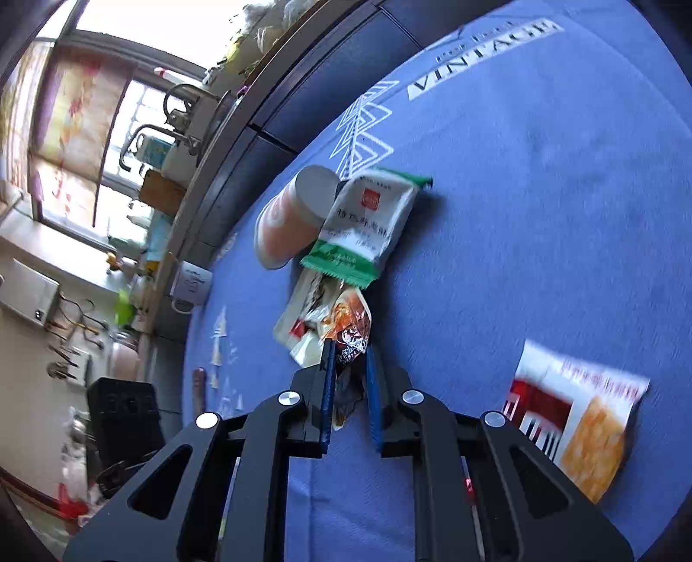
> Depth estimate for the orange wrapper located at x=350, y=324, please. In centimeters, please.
13.6
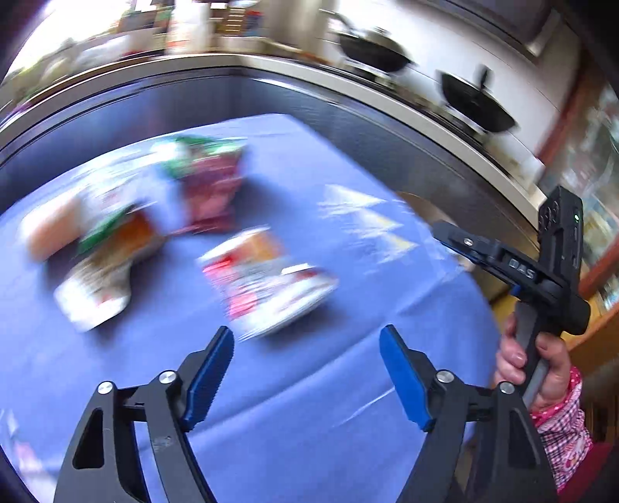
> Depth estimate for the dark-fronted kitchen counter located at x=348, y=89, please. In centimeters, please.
49.1
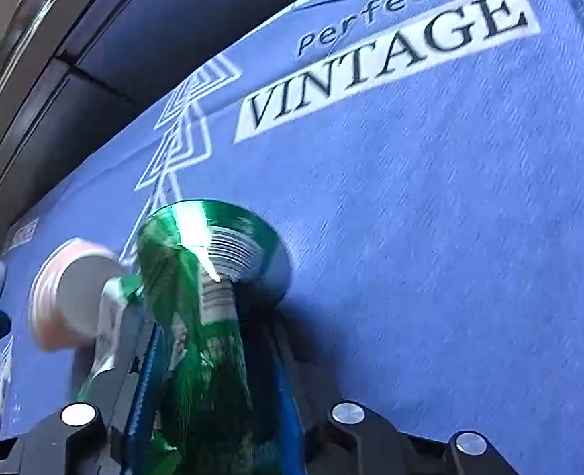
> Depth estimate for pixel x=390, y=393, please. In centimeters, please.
12.7
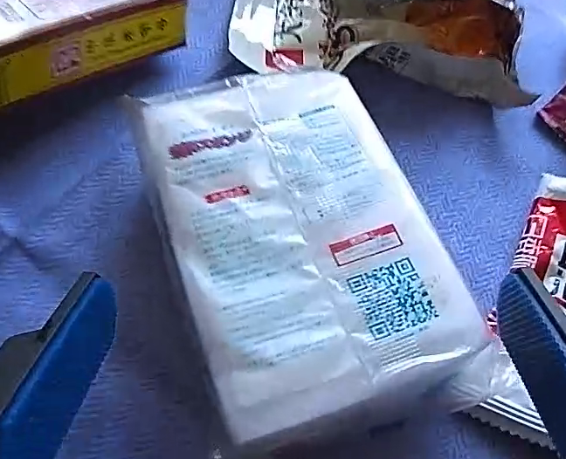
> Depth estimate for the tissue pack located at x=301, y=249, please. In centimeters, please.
11.8
